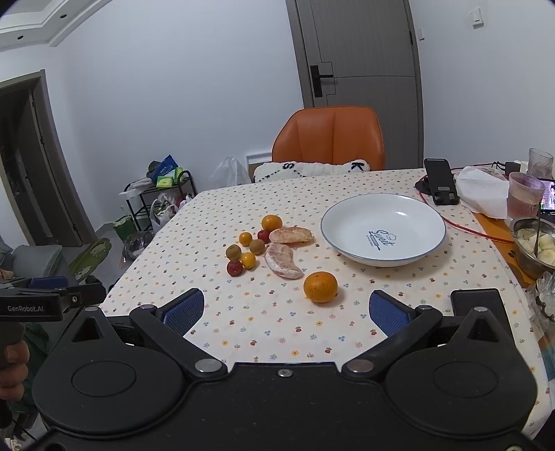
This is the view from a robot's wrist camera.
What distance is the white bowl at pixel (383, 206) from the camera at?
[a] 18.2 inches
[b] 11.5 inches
a
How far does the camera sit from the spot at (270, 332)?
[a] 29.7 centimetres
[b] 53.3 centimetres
a
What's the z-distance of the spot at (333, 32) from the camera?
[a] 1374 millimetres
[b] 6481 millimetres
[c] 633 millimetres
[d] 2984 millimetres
a
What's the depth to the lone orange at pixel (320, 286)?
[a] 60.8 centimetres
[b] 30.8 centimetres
b
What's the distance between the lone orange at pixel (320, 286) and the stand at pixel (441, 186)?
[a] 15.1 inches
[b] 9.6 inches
a
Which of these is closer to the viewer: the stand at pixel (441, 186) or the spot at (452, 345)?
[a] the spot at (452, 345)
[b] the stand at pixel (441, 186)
a
